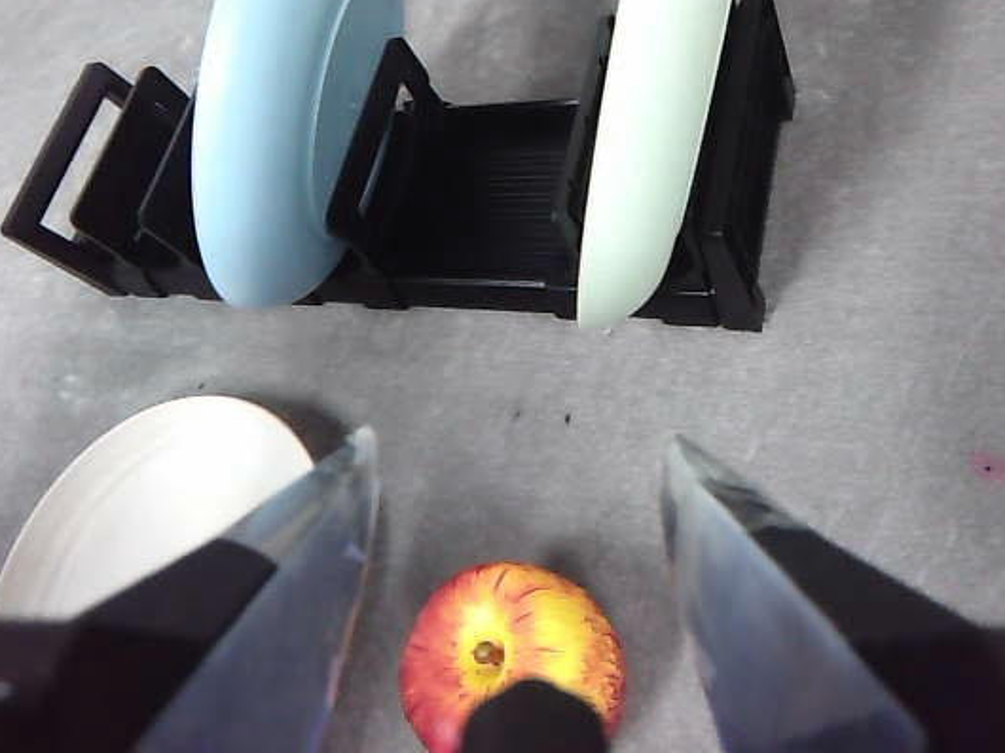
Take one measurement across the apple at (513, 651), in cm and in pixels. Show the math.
True span ≈ 7.4 cm
Edge pixels: (400, 666), (618, 639)
Span in the image = √((618 - 400)² + (666 - 639)²) = 220 px
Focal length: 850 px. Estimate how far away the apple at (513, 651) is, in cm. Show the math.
Distance = focal length · true span / span in the image = 850 · 7.4 / 220 = 28.6 cm
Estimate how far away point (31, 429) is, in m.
0.506
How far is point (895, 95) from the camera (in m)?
0.374
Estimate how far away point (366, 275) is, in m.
0.415
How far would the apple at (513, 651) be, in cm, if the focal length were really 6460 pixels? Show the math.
Distance = focal length · true span / span in the image = 6460 · 7.4 / 220 = 217.3 cm
